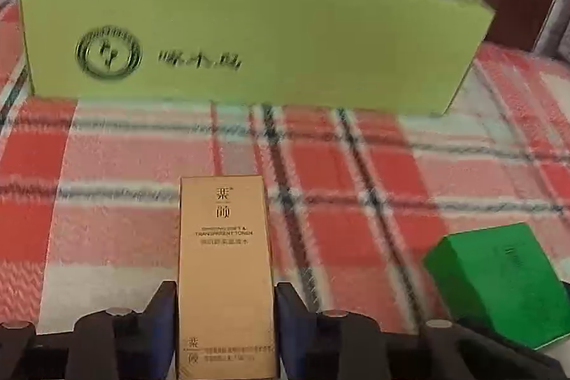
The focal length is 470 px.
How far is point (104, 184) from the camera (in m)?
0.222
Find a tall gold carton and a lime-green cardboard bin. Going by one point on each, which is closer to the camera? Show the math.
Tall gold carton: at (226, 256), depth: about 14.3 cm
Lime-green cardboard bin: at (253, 53), depth: about 25.4 cm
Depths: 14.3 < 25.4
Closer to the camera: tall gold carton
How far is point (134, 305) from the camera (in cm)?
18.2
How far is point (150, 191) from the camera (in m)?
0.224
